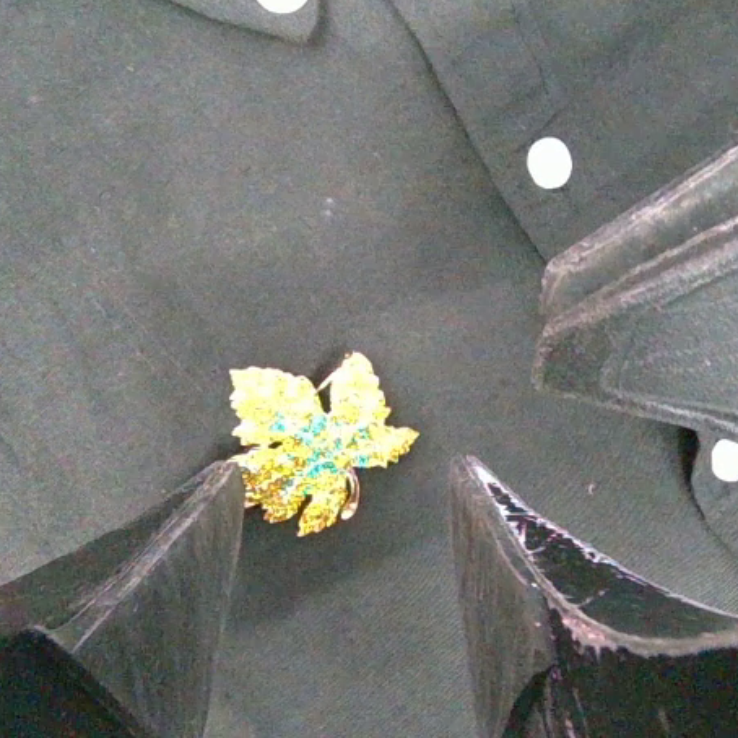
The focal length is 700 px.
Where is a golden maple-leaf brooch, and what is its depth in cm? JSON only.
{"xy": [312, 444], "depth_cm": 14.9}
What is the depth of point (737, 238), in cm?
9.9
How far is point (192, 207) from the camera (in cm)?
14.3
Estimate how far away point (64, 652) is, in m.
0.064
